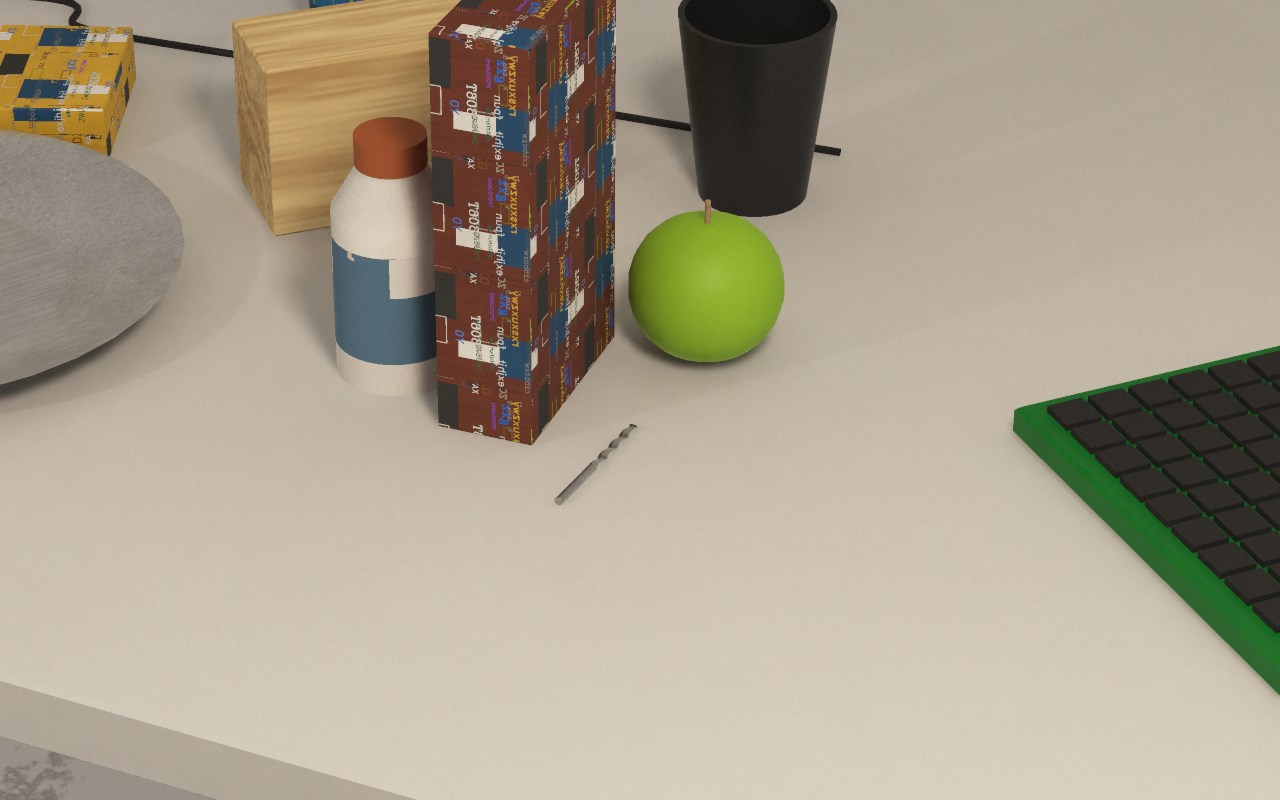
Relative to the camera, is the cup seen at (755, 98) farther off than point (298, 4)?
no
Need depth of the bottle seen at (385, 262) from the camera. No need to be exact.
139 centimeters
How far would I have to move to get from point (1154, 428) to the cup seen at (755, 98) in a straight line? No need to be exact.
26 centimeters
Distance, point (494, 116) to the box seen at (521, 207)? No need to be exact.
4 centimeters
